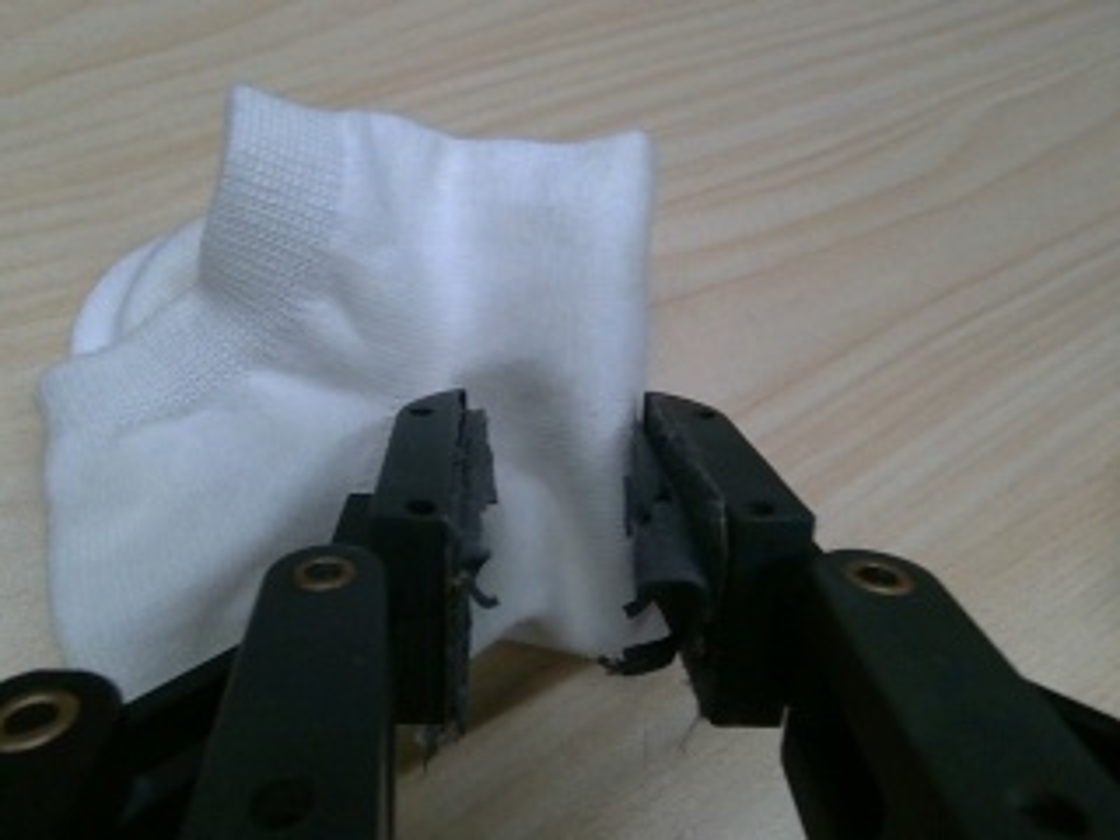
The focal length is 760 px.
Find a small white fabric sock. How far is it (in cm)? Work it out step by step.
Pixel: (411, 260)
Edge pixels: (43, 386), (634, 408)
Span in the image = √((634 - 43)² + (408 - 386)²) = 591 px
Actual span ≈ 8.0 cm
Distance from the camera = focal length · actual span / span in the image = 760 · 8.0 / 591 = 10.3 cm
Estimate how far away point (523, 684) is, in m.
0.106
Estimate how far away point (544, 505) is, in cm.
9.3
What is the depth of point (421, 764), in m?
0.099
